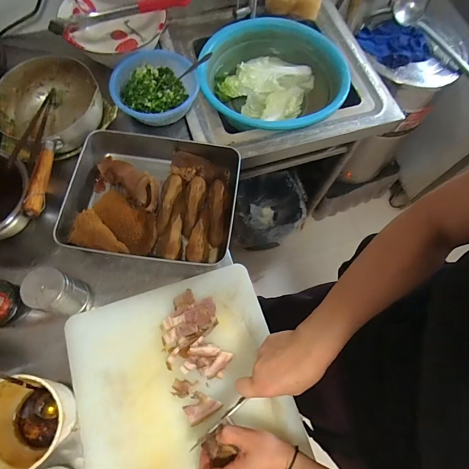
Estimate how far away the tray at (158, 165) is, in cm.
59.6
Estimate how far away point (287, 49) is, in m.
0.744
